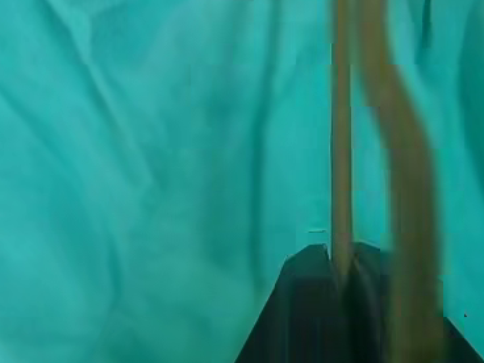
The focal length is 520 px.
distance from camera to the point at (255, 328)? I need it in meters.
0.073m
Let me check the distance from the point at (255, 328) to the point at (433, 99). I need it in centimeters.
16.7cm
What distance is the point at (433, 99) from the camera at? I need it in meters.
0.211m
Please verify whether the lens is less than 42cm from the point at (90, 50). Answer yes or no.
Yes
